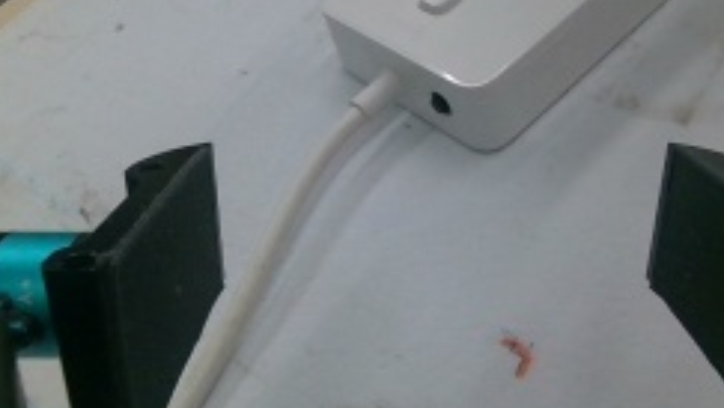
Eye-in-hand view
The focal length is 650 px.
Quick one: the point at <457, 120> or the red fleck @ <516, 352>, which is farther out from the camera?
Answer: The more distant is the point at <457, 120>.
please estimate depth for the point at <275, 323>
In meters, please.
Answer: The point at <275, 323> sits about 0.197 meters away.
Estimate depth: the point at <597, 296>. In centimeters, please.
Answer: Roughly 17.2 centimeters from the viewpoint.
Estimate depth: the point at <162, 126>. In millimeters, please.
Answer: The point at <162, 126> sits about 274 millimeters away.
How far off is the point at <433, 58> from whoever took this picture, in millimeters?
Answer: It's 202 millimeters away.
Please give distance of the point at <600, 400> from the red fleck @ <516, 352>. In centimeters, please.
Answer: Approximately 2.3 centimeters.
